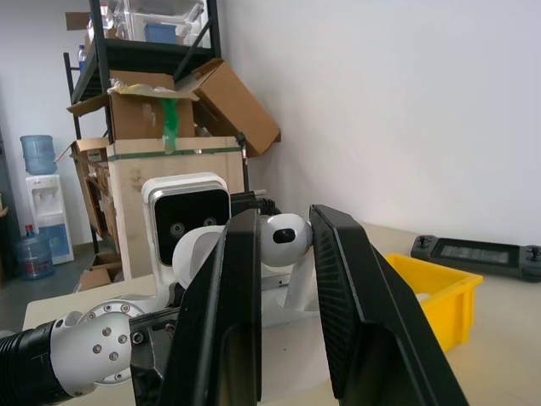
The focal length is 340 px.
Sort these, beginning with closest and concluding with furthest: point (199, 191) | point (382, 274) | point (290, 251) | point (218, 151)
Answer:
point (382, 274) → point (290, 251) → point (199, 191) → point (218, 151)

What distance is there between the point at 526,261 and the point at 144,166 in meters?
1.031

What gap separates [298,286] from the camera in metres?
0.104

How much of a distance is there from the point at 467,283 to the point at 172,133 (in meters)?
0.985

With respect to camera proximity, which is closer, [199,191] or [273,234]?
[273,234]

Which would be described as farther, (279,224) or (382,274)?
(279,224)

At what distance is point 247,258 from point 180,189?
4.76 inches

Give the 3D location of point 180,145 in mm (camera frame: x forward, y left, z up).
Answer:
(1155, 310, 197)

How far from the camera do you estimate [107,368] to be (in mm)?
218

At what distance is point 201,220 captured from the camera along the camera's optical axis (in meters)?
0.187

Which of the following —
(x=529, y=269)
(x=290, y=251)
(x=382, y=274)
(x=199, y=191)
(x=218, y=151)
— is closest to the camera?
(x=382, y=274)

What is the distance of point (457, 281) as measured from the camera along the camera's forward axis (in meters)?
0.432

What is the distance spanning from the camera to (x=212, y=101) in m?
1.176

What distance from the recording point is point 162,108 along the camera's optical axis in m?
1.139

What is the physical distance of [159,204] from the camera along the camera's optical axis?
181 mm

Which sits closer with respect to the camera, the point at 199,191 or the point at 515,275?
the point at 199,191

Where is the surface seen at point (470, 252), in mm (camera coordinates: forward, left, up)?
(644, -382, -95)

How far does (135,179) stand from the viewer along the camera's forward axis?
1.106m

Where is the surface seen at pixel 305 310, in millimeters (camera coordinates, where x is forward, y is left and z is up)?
(103, -11, -33)

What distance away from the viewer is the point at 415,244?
0.697 m

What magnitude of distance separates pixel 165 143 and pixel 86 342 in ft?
3.229

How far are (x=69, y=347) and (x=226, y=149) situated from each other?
106.2cm

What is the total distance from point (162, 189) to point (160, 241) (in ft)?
0.104
